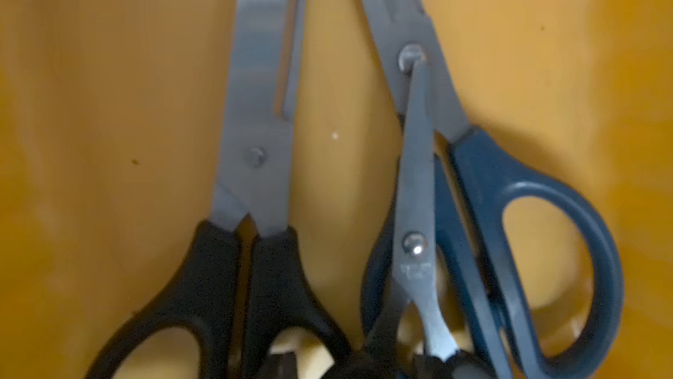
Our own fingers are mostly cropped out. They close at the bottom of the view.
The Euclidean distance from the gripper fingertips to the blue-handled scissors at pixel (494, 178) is 6 centimetres.
